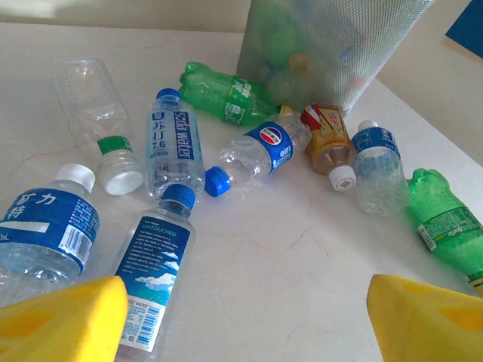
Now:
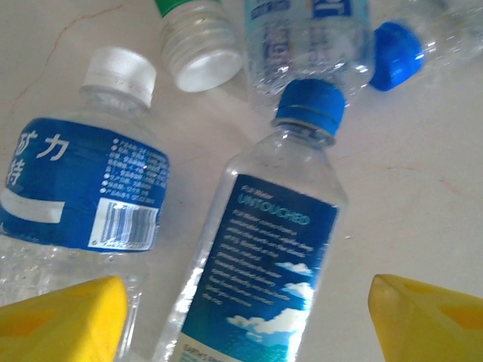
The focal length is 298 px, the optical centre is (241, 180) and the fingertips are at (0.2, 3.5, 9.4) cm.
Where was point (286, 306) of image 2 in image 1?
[165, 271]
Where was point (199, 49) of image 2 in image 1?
[122, 169]
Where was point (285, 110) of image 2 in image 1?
[166, 196]
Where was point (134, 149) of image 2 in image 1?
[87, 206]
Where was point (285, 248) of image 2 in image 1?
[165, 245]
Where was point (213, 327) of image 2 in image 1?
[127, 284]
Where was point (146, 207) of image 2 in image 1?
[88, 238]
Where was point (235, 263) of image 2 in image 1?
[140, 253]
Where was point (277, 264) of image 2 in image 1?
[161, 252]
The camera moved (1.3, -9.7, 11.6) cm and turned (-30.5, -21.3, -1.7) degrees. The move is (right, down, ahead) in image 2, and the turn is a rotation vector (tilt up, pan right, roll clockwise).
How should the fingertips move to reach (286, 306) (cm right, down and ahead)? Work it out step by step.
Same point in image 1: (165, 271)
Lens distortion: small
Without the rotation = (165, 271) rotated by (30.5, 21.3, 1.7) degrees = (280, 106)
Shift in y = 106 - 306 = -200 px
Pixels from centre = 106 - 180 = -74 px
Depth = (focal length * move down - pixels from centre * move ahead) / shift = (298 * (-9.7) - (-74) * 11.6) / (-200) = (-2890.6 - (-858.4)) / (-200) = -2032.2 / (-200) = 10.2 cm
Right of the camera = (x - centre x) * depth / focal length = (286 - 241) * 10.2 / 298 = 1.5 cm
Down from the camera = (y - centre y) * depth / focal length = (306 - 180) * 10.2 / 298 = 4.3 cm
Offset = (right, down, depth) - fingertips = (1.5, 4.3, 10.2) - (0.2, 3.5, 9.4) = (1.3, 0.8, 0.8) cm
Would the fingertips close on that exact spot? maybe
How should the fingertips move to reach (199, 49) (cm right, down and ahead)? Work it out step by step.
Same point in image 1: (122, 169)
Lens distortion: small
Without the rotation = (122, 169) rotated by (30.5, 21.3, 1.7) degrees = (234, -6)
Shift in y = -6 - 49 = -55 px
Pixels from centre = -6 - 180 = -186 px
Depth = (focal length * move down - pixels from centre * move ahead) / shift = (298 * (-9.7) - (-186) * 11.6) / (-55) = (-2890.6 - (-2157.6)) / (-55) = -733 / (-55) = 13.3 cm
Right of the camera = (x - centre x) * depth / focal length = (199 - 241) * 13.3 / 298 = -1.9 cm
Down from the camera = (y - centre y) * depth / focal length = (49 - 180) * 13.3 / 298 = -5.8 cm
Offset = (right, down, depth) - fingertips = (-1.9, -5.8, 13.3) - (0.2, 3.5, 9.4) = (-2.1, -9.3, 3.9) cm
Would the fingertips close on that exact spot? no
